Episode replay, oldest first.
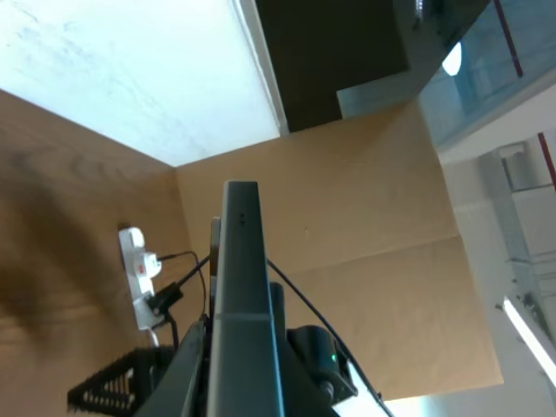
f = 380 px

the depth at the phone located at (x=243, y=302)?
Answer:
0.3ft.
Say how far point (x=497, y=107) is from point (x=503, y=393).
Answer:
7.7ft.
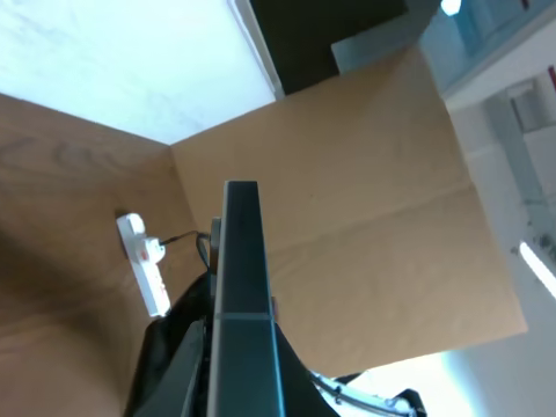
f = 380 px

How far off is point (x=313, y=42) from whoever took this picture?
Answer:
3.2ft.
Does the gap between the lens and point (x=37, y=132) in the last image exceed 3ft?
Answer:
No.
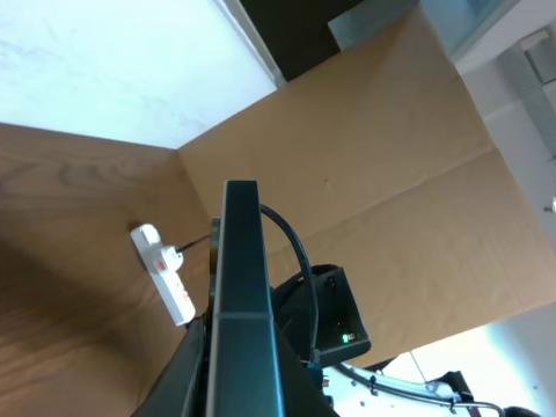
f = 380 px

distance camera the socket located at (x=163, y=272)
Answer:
2.3ft.
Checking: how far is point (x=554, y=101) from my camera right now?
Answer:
10.2ft.
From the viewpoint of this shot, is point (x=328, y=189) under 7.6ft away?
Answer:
Yes.
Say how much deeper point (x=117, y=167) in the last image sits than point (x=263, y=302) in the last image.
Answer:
2.3ft.
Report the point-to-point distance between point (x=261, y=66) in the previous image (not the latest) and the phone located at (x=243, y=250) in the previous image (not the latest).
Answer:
2.5ft.
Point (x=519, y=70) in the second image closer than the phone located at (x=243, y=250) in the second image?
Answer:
No.
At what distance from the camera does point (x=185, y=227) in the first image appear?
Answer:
3.9ft.
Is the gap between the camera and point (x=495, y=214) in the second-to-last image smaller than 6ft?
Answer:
No.
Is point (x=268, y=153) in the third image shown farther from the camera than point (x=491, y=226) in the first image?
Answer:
No.
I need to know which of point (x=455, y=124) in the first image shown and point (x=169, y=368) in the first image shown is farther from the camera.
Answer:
Point (x=455, y=124) in the first image shown.
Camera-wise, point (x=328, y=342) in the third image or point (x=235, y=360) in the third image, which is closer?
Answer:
Point (x=235, y=360) in the third image.
